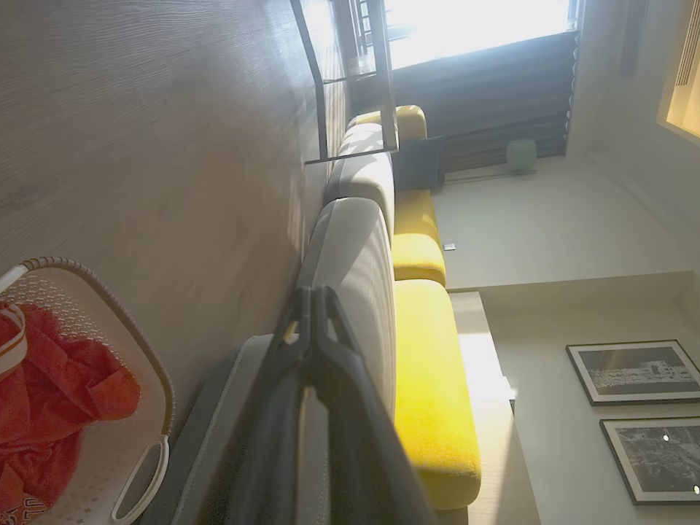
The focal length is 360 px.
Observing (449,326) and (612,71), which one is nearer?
(449,326)

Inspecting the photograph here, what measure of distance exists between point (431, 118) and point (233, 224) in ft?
10.54

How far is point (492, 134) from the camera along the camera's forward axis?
373.3 cm

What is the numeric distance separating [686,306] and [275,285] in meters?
3.08

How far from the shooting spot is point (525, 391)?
2.46 m

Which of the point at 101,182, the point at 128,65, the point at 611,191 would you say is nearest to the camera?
the point at 101,182

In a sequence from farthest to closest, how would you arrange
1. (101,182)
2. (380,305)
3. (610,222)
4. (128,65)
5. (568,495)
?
(610,222) → (568,495) → (380,305) → (128,65) → (101,182)

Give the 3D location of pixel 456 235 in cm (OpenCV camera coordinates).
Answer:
(91.5, -24.3, 318.0)

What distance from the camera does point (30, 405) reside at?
1.195 ft

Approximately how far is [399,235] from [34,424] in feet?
7.26

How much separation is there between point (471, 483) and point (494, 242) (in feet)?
6.66

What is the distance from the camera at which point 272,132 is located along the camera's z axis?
4.366ft

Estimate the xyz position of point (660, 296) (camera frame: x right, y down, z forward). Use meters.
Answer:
(2.269, 0.248, 2.717)

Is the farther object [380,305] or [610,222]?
[610,222]

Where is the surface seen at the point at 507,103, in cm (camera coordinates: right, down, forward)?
(155.6, -157.5, 357.3)

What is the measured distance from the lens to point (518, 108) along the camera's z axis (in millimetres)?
3587

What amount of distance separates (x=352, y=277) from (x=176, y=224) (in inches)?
26.43

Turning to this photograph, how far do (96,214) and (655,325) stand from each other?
11.234 ft

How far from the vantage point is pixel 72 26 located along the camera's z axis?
0.52m

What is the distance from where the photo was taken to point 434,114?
3.64 m

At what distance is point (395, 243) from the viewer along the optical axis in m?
2.37

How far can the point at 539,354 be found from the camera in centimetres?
266.7

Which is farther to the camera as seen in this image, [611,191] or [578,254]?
[611,191]
